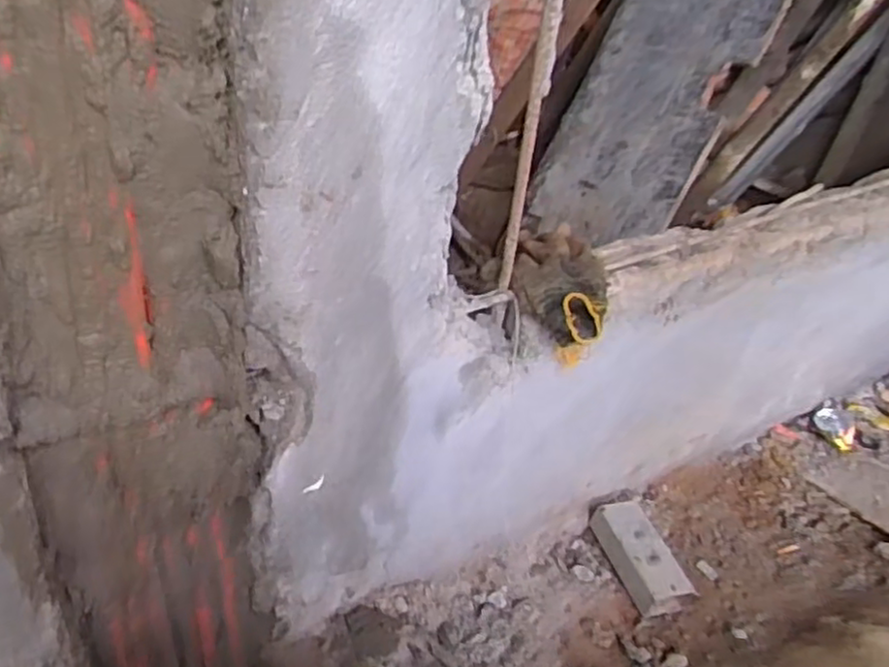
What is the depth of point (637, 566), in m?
1.089
